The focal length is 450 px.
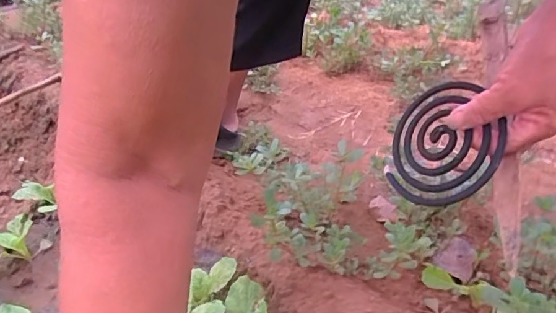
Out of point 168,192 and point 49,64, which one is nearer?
point 168,192

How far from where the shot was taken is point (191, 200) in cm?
28.4

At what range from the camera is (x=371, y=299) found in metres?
0.468

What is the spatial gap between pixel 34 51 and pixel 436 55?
987 millimetres

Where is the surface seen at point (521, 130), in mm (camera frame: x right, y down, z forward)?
(197, -21, 358)

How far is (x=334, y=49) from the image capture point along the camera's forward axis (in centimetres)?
108.7

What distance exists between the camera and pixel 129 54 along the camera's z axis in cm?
20.9

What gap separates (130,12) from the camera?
0.200 metres

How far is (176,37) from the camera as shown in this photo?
212mm

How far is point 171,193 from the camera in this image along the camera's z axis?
272mm

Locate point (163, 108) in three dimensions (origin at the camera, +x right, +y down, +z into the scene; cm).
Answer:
(-5.9, -2.5, 23.3)

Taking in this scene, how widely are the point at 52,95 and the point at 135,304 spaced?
849mm

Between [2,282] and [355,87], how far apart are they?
0.767m

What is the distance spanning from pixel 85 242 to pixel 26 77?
0.996 meters

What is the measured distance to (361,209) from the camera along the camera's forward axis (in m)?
0.693

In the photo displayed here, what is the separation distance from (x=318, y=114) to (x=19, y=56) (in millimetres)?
796

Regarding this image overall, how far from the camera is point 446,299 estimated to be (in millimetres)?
522

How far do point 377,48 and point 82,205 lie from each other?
0.963 metres

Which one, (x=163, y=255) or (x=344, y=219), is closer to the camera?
(x=163, y=255)

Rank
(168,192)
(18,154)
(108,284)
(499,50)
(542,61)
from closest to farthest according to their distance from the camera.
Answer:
1. (108,284)
2. (168,192)
3. (542,61)
4. (499,50)
5. (18,154)

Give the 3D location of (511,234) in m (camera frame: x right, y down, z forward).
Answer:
(0.182, 0.061, 0.345)

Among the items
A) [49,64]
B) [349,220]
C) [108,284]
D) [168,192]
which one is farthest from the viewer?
[49,64]

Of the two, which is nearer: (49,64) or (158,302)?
(158,302)
